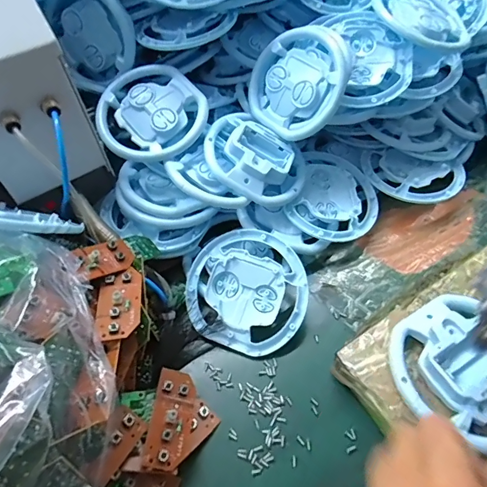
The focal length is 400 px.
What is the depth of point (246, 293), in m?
0.343
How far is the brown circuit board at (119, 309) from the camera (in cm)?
28.2
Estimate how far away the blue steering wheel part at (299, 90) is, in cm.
38.2
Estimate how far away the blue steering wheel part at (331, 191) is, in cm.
40.6
